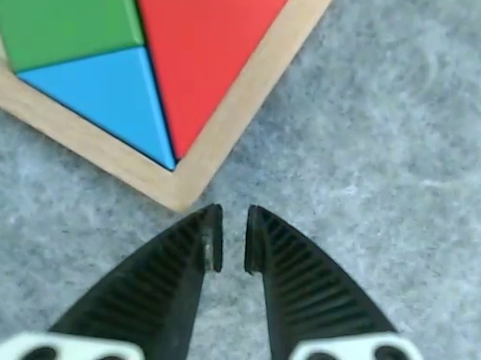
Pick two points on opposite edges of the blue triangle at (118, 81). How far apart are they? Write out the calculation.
True size ≈ 2.4 cm
Edge pixels: (94, 123), (140, 47)
Apparent size = √((140 − 94)² + (123 − 47)²) = 89 px
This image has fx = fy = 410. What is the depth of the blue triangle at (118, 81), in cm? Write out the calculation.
Distance from the camera = focal length × true size / apparent size = 410 × 2.4 / 89 = 11.1 cm
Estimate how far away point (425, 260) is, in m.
0.134
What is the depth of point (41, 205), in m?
0.125
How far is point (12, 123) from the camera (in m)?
0.119
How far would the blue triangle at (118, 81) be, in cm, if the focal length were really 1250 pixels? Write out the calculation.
Distance from the camera = focal length × true size / apparent size = 1250 × 2.4 / 89 = 33.7 cm
